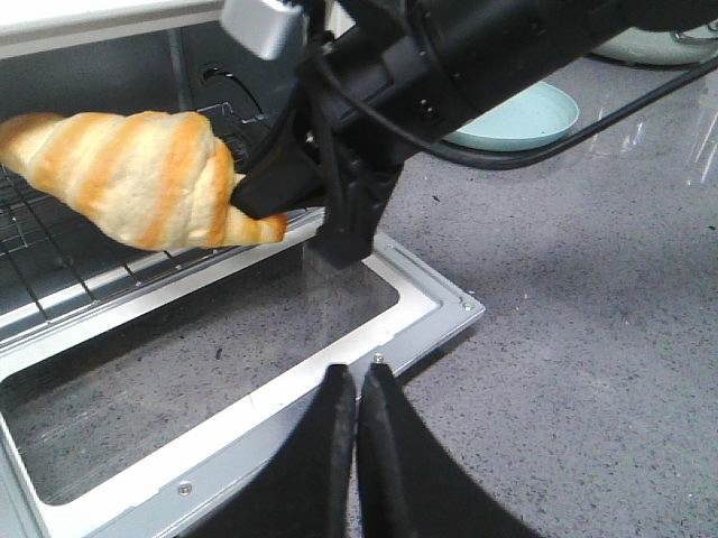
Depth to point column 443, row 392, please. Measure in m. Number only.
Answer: 0.342
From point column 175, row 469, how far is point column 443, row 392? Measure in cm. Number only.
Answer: 16.1
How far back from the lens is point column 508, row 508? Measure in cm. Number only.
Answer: 28.6
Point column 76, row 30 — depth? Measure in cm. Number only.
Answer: 25.9
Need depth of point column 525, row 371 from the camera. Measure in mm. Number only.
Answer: 358
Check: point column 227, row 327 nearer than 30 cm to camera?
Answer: Nope.
